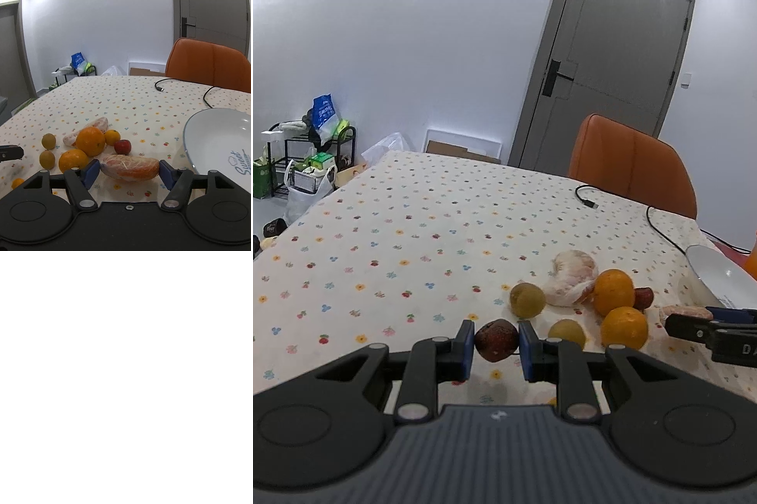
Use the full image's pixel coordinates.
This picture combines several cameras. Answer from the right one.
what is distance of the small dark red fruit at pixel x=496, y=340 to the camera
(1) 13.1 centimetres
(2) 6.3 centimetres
1

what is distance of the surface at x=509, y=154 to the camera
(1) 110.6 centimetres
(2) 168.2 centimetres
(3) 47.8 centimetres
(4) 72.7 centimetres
2

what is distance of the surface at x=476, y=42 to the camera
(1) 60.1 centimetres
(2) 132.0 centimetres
2

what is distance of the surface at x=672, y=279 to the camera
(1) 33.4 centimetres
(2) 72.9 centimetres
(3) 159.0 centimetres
1

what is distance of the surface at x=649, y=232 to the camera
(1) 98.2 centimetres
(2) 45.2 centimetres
2

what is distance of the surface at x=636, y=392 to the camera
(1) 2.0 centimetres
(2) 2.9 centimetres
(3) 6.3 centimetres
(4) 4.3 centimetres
3

